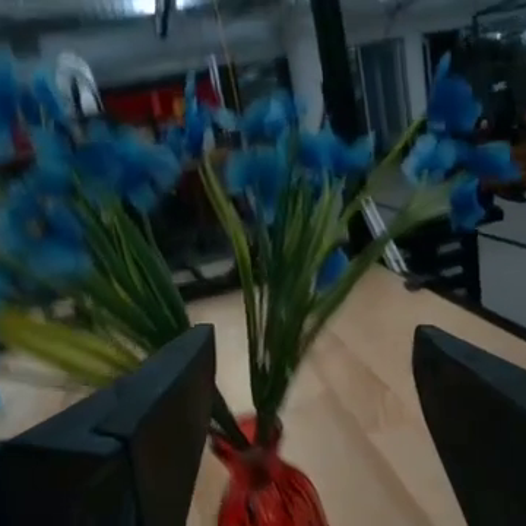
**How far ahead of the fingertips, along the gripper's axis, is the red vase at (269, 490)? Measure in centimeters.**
9.2

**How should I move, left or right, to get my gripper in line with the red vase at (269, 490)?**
left

